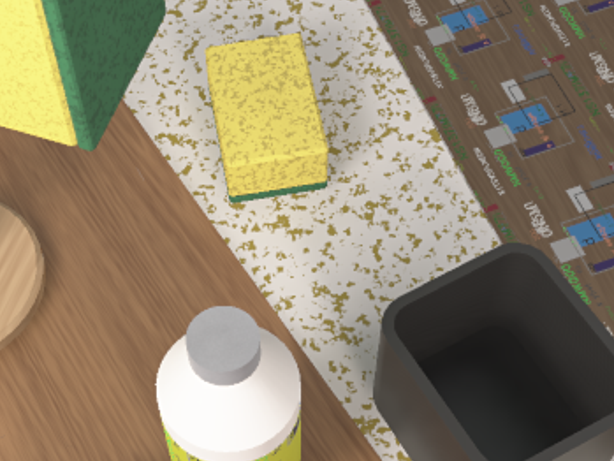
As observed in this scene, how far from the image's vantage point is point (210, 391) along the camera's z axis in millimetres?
497

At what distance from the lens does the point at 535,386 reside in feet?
2.076

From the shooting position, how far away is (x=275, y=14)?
0.772m

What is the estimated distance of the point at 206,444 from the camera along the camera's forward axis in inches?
19.99

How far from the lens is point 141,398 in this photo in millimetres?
627

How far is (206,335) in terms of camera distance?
49.0 cm

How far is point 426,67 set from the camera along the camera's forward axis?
5.621ft

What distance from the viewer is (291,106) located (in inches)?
27.02
